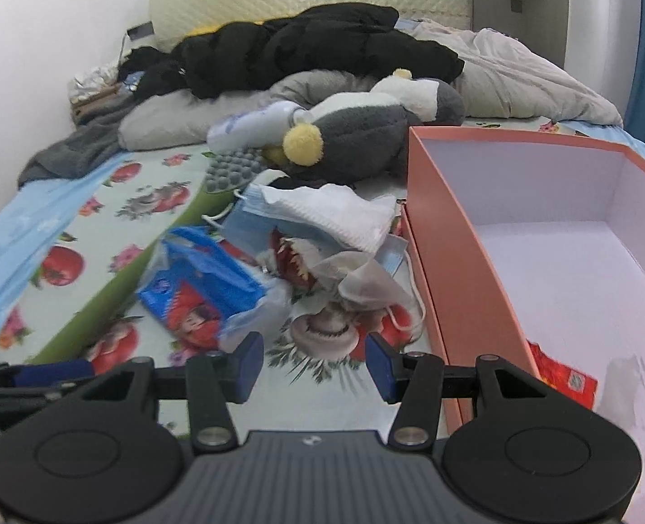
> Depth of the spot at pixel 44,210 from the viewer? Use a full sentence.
The camera sees the spot at pixel 44,210 at a depth of 0.499 meters.
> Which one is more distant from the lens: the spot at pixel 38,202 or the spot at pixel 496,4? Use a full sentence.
Between the spot at pixel 496,4 and the spot at pixel 38,202, the one that lies farther from the camera is the spot at pixel 496,4.
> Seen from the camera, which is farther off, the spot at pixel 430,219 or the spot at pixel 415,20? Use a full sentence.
Looking at the spot at pixel 430,219 and the spot at pixel 415,20, the one further back is the spot at pixel 415,20.
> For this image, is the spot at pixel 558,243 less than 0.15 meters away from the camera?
No.
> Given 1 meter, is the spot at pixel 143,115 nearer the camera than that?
Yes.
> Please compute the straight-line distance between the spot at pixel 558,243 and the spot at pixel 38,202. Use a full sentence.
Measured in 3D, the distance from the spot at pixel 558,243 to the spot at pixel 38,202 is 0.941 meters.
